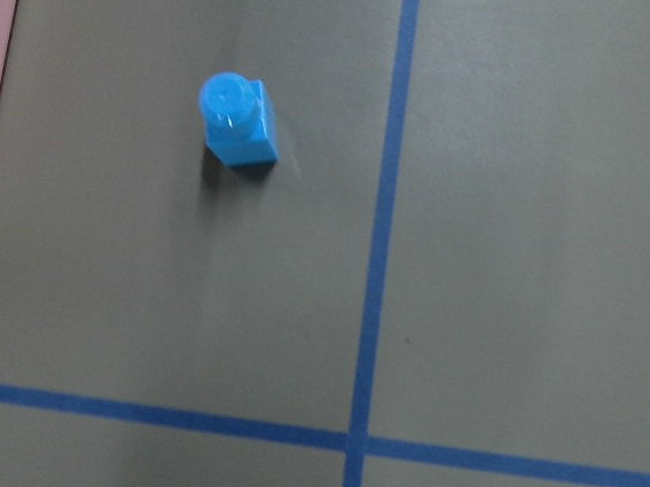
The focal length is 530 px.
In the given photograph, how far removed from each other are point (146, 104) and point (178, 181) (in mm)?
50

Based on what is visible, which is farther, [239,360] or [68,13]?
[68,13]

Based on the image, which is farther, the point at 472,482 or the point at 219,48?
the point at 219,48

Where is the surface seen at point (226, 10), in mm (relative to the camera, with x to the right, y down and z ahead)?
(-58, -138, 317)

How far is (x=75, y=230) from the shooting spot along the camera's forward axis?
305 millimetres

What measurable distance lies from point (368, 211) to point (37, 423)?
216 millimetres

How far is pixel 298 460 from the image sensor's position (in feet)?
0.932

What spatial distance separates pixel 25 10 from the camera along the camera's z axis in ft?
1.060

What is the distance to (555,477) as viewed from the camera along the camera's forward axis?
0.907 feet

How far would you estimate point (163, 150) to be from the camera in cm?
30.8

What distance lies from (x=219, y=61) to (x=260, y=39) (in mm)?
27

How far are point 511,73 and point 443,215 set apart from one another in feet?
0.305

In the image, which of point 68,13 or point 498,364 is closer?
point 498,364

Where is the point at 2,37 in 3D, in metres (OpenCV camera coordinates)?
(-0.185, -0.119, 0.310)

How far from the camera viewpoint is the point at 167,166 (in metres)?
0.307

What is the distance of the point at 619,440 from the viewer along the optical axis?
10.90 inches

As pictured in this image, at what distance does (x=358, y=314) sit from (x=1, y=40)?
0.257m

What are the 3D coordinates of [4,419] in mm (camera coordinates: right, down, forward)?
(-176, 97, 295)

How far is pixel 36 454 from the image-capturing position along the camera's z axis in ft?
0.956

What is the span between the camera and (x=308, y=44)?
1.023 feet

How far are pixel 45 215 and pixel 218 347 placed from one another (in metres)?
0.125
